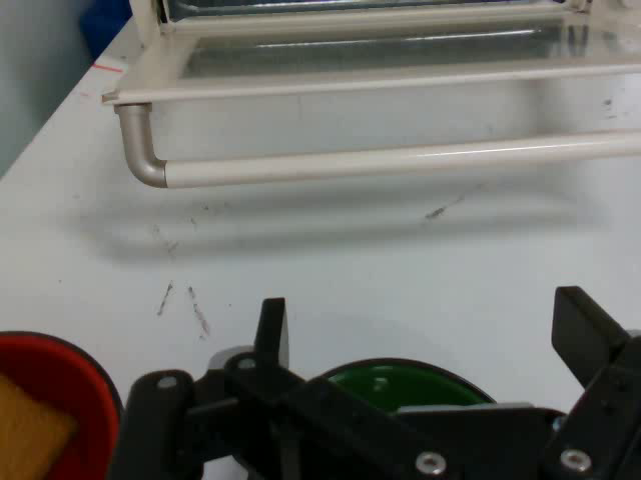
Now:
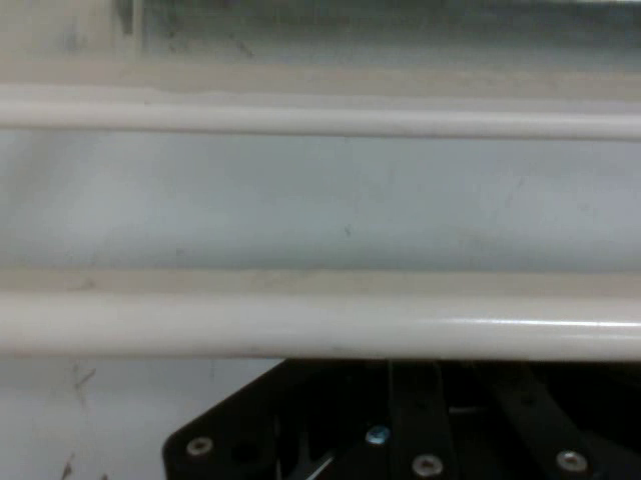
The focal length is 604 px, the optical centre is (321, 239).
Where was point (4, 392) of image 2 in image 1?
[130, 257]
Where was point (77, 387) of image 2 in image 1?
[169, 252]
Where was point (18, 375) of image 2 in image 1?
[136, 249]
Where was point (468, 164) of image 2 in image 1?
[372, 133]
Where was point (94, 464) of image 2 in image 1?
[184, 284]
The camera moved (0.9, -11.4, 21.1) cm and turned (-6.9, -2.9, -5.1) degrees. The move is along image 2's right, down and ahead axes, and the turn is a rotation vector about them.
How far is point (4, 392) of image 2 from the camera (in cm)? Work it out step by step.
In image 1: (130, 257)
Lens distortion: small
Corrected for the turn = (130, 257) rotated by (6.9, 2.9, 5.1) degrees = (165, 169)
Shift in y = 169 - 392 = -223 px
Pixels from centre = 169 - 239 = -70 px
Depth = (focal length * move down - pixels from centre * move ahead) / shift = (604 * (-11.4) - (-70) * 21.1) / (-223) = (-6885.6 - (-1477)) / (-223) = -5408.6 / (-223) = 24.3 cm
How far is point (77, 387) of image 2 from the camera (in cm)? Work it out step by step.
In image 1: (169, 252)
Lens distortion: small
Corrected for the turn = (169, 252) rotated by (6.9, 2.9, 5.1) degrees = (203, 167)
Shift in y = 167 - 387 = -220 px
Pixels from centre = 167 - 239 = -72 px
Depth = (focal length * move down - pixels from centre * move ahead) / shift = (604 * (-11.4) - (-72) * 21.1) / (-220) = (-6885.6 - (-1519.2)) / (-220) = -5366.4 / (-220) = 24.4 cm
